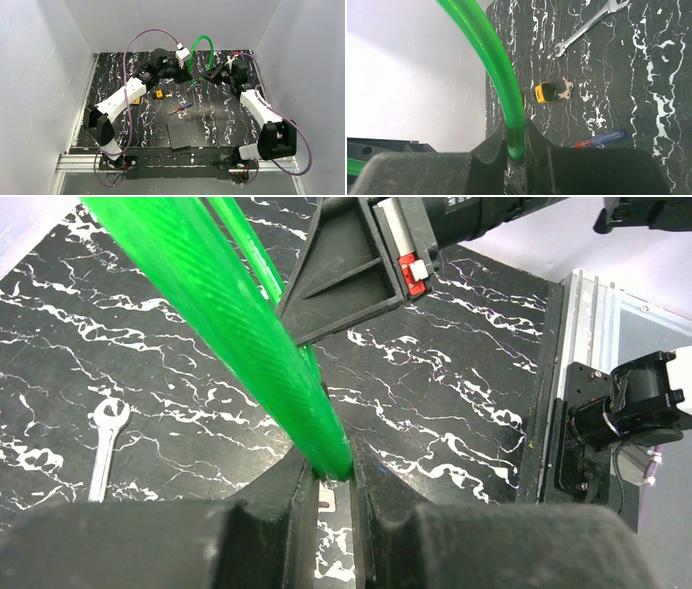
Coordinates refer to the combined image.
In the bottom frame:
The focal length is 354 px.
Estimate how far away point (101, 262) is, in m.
0.47
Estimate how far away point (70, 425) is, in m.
0.39
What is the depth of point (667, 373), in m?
0.36
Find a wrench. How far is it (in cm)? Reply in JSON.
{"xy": [104, 450], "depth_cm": 37.9}
